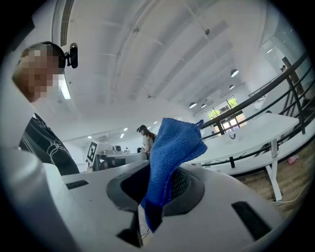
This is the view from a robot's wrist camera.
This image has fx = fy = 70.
measured depth of pixel (x=181, y=58):
268.7 cm
more remote of pixel (x=155, y=160) and pixel (x=108, y=154):
Pixel (x=108, y=154)
nearest to cam (pixel (x=166, y=78)|pixel (x=104, y=145)):
Pixel (x=104, y=145)
extra depth of pixel (x=216, y=77) over pixel (x=225, y=136):
318.7 cm
Euclidean distance pixel (x=166, y=78) to pixel (x=108, y=154):
441.0 cm
